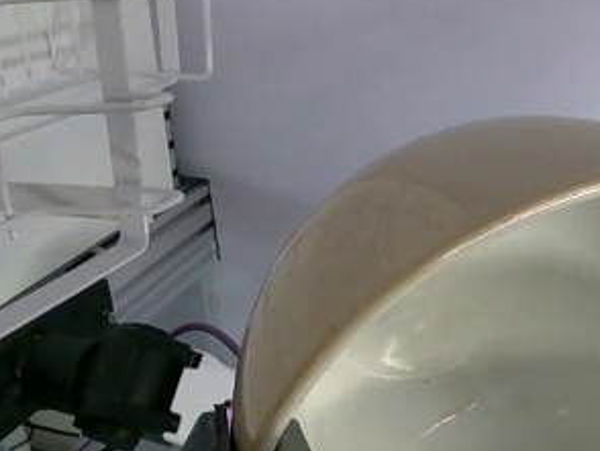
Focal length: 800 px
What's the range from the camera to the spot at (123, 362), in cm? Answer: 55.2 cm
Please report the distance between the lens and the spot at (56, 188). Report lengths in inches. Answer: 14.0 in
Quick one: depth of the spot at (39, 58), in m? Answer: 0.617 m
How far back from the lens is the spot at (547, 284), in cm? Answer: 16.9 cm
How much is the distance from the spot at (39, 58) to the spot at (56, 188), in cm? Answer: 29.7 cm
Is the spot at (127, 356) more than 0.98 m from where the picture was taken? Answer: no
